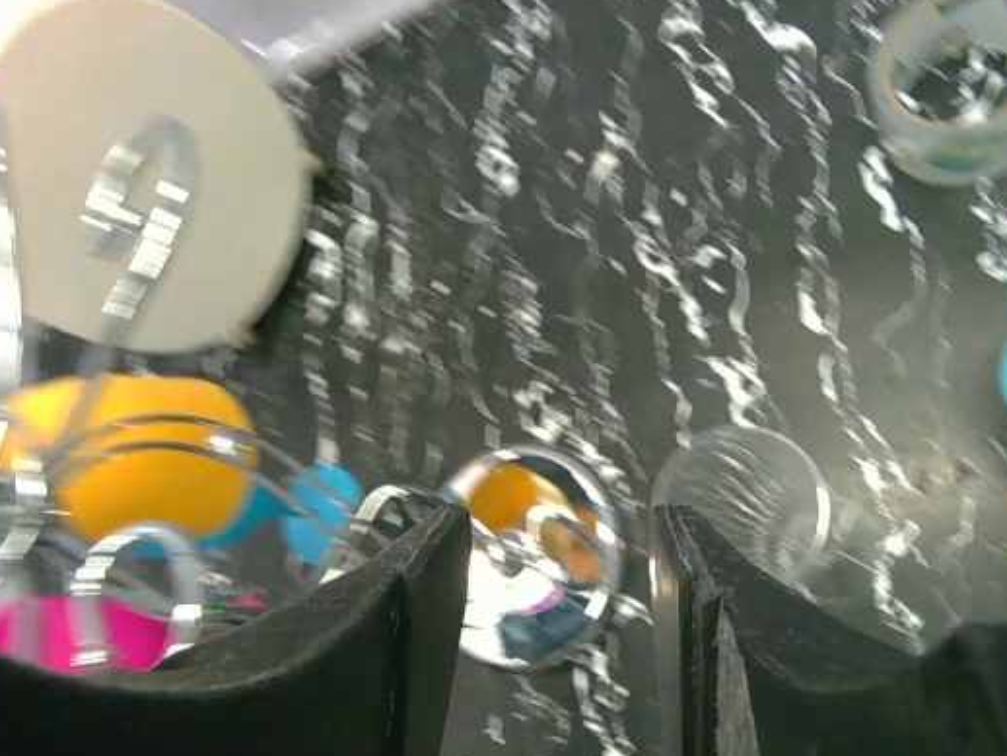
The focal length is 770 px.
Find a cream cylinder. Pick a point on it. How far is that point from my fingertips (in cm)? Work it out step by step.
Where the fingertips would meet: pixel (558, 519), depth ≈ 14.9 cm
Cream cylinder: pixel (86, 65), depth ≈ 45.1 cm
Ahead = object depth - fingertip depth = 45.1 - 14.9 = 30.2 cm
Right of the fingertips ≈ -29.8 cm
Down from the fingertips ≈ -23.6 cm
Straight-line distance = sqrt(ahead^2 + right^2 + down^2) = sqrt(30.2^2 + (-29.8)^2 + (-23.6)^2) = 48.5 cm
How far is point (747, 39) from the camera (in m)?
0.50
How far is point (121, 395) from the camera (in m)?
0.33
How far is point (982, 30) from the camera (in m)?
0.42
